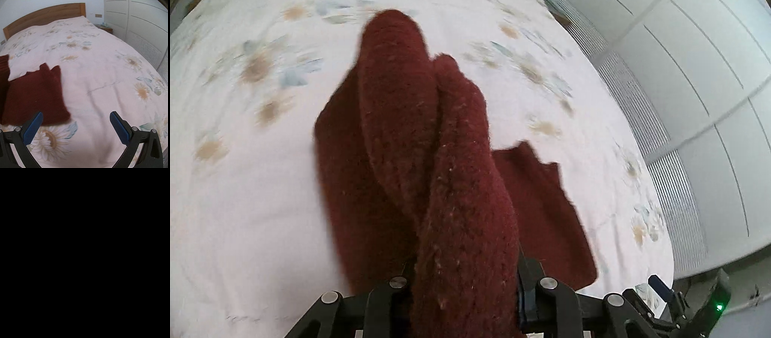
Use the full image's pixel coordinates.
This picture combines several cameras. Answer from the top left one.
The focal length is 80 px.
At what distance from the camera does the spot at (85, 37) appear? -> The depth is 588mm.
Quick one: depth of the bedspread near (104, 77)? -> 292mm from the camera.
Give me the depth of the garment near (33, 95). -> Looks like 230mm.
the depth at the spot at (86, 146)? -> Somewhere near 154mm.
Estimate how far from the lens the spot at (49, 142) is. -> Roughly 155mm.
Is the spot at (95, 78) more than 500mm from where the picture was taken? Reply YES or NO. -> NO
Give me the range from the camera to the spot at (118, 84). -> The spot at (118, 84) sits about 271mm away.
